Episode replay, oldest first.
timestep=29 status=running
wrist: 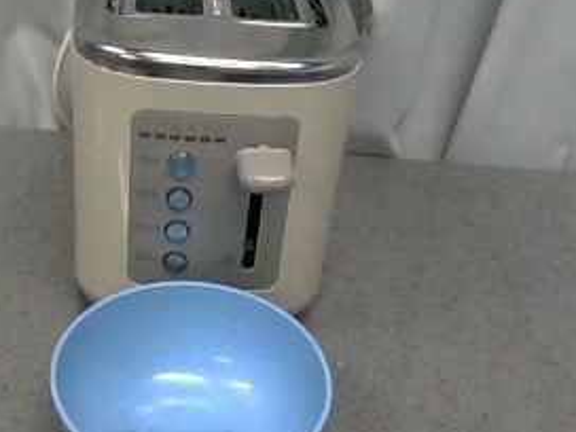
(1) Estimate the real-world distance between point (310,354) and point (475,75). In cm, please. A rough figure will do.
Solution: 36 cm
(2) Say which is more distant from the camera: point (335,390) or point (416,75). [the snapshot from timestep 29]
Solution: Point (416,75)
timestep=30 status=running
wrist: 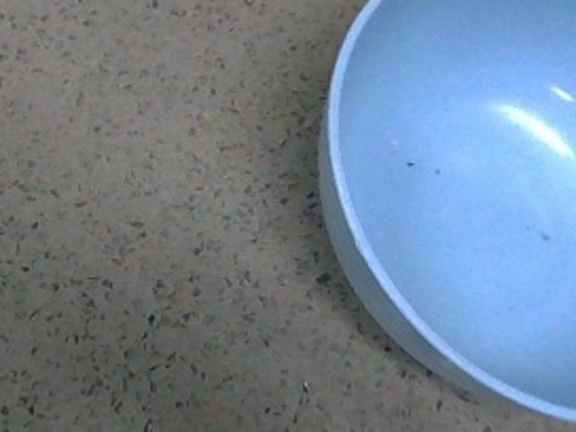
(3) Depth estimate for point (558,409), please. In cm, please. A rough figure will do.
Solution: 19 cm
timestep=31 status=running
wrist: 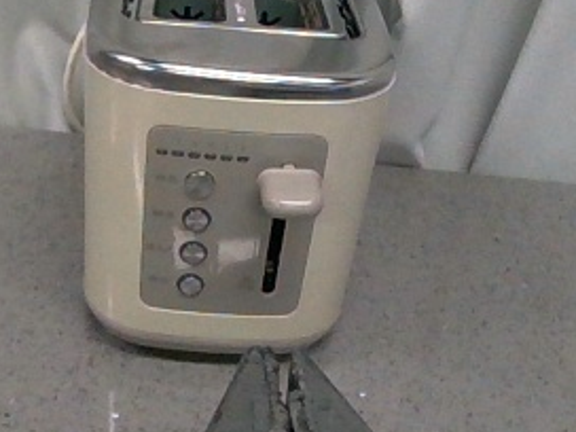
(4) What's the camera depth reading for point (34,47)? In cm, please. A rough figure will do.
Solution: 65 cm
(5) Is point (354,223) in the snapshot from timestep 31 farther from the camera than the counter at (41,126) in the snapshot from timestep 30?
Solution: Yes
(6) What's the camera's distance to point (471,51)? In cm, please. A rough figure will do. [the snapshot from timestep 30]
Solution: 27 cm
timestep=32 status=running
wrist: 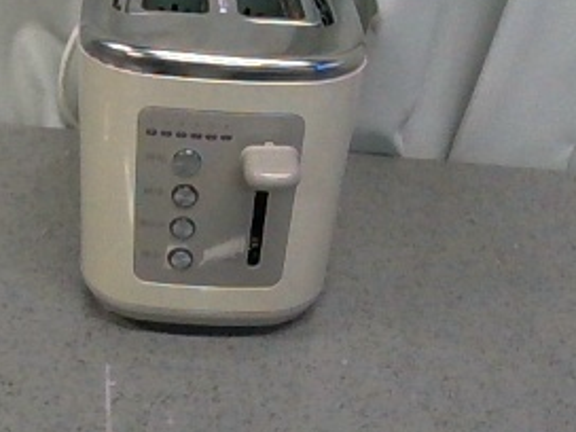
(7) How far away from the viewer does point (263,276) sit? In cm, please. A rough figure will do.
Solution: 48 cm
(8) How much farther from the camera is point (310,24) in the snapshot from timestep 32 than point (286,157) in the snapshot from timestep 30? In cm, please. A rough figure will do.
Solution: 19 cm
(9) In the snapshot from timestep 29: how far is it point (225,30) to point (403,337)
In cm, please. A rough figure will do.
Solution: 22 cm
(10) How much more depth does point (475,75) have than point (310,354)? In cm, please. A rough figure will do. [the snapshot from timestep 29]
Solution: 28 cm
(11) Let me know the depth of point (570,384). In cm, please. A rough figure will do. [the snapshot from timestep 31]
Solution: 51 cm
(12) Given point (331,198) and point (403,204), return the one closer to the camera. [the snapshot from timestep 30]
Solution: Point (331,198)
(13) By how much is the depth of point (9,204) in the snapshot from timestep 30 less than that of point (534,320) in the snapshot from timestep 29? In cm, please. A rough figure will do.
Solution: 33 cm
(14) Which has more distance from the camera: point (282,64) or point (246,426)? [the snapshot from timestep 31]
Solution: Point (282,64)
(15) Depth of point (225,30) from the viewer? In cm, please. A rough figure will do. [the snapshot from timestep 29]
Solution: 43 cm
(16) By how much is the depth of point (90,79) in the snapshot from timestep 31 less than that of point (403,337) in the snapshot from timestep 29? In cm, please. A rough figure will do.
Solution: 14 cm
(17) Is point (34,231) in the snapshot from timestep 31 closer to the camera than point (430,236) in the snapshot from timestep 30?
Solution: No
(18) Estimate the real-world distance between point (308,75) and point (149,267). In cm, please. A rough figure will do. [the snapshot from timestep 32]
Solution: 14 cm
